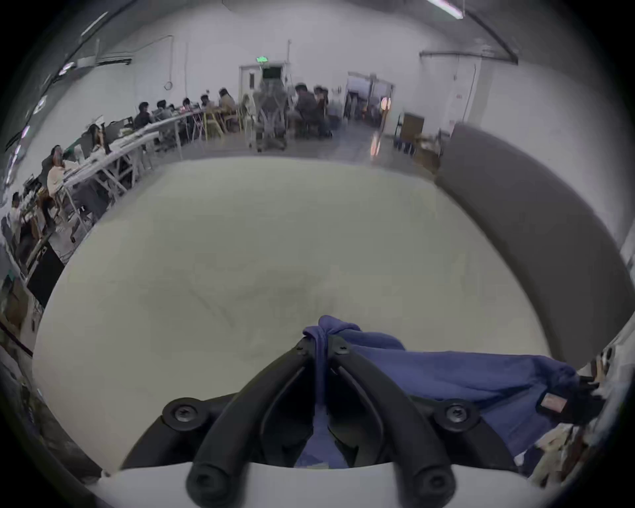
depth of point (336, 247)
Give it in centimeters. Roughly is fine.
The camera is 53 cm from point (336, 247).
Find which of point (219, 172) and point (481, 296) lies farther from the camera.
Point (219, 172) sits farther back.
Say which is more distant from the camera: point (263, 100) or point (187, 262).
Point (263, 100), I'd say.
